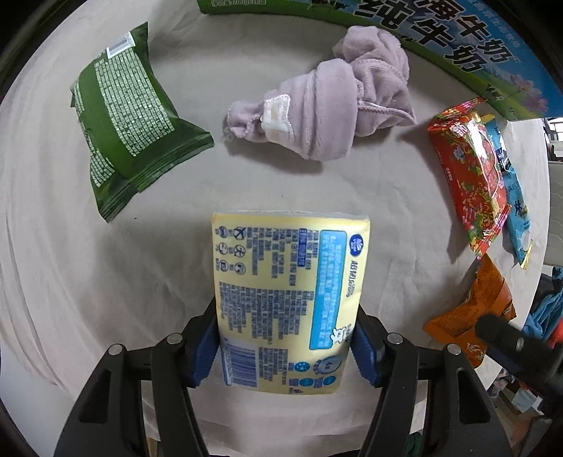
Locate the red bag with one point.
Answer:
(468,172)

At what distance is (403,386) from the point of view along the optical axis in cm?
4.8

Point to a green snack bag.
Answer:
(123, 120)

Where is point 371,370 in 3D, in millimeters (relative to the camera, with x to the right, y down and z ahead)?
(32, 49, 64)

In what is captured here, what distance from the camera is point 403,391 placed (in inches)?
1.83

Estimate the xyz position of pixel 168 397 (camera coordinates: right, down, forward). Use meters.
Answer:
(-0.037, 0.051, 0.047)

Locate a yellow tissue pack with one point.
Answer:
(282, 299)

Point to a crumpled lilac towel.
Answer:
(327,105)

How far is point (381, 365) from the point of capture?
0.201 ft

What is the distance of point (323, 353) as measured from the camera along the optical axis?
89 mm

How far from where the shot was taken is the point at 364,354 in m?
0.071

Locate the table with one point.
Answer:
[70, 264]

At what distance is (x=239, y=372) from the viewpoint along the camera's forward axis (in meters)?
0.095

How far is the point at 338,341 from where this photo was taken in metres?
0.087

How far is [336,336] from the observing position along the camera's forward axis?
87mm
